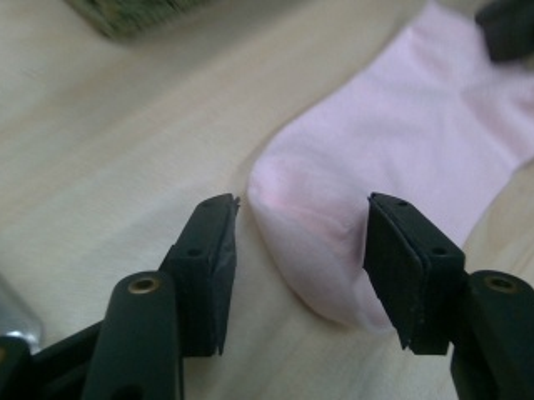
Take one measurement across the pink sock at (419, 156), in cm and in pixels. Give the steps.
Actual span ≈ 7.6 cm
Edge pixels: (346, 87), (480, 214)
Apparent span = √((480 - 346)² + (214 - 87)²) = 185 px
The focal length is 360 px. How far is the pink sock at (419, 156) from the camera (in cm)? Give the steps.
Distance = focal length · actual span / apparent span = 360 · 7.6 / 185 = 14.8 cm
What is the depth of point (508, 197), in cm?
15.6
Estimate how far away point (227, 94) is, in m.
0.140
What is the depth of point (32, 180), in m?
0.107
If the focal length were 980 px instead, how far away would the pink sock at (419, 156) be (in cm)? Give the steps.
Distance = focal length · actual span / apparent span = 980 · 7.6 / 185 = 40.3 cm
